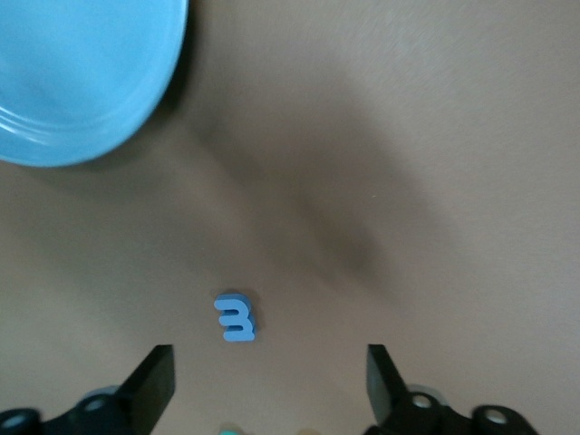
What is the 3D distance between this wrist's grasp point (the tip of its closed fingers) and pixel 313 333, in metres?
0.09

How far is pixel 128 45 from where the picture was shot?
0.19 meters

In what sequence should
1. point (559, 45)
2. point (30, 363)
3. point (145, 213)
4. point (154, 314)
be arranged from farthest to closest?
point (30, 363) > point (154, 314) > point (145, 213) > point (559, 45)

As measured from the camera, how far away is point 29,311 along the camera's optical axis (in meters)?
0.28

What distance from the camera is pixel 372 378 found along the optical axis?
13.7cm

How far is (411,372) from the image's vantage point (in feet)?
0.84

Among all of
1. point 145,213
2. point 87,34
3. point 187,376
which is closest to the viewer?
point 87,34

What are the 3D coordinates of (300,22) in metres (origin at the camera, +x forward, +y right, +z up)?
(0.180, 0.004, 0.103)

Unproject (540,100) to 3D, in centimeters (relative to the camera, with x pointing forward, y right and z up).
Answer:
(17.9, 12.8, 6.3)

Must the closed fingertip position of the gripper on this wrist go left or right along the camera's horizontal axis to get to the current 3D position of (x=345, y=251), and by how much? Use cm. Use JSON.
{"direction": "right", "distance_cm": 4.4}

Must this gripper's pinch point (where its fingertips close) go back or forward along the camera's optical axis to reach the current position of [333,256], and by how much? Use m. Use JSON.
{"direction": "forward", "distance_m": 0.063}

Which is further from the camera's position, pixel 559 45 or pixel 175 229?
pixel 175 229

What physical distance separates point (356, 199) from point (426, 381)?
0.15 meters

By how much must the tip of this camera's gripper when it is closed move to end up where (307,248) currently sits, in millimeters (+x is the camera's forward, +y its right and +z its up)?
(64, 20, 45)

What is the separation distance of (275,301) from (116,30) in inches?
7.42

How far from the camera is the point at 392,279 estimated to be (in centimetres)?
22.9

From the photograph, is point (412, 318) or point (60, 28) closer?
point (60, 28)

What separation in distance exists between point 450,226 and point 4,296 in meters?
0.34

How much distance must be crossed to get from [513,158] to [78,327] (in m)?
0.33

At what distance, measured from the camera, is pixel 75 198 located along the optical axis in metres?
0.24

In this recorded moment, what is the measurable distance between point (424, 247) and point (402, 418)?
136mm

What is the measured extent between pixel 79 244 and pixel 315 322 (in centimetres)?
17.8

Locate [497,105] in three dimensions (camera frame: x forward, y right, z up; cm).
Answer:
(18.3, 10.8, 6.1)

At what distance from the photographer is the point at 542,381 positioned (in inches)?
9.56

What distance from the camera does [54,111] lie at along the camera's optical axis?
20.8 centimetres

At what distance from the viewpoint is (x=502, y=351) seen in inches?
9.39
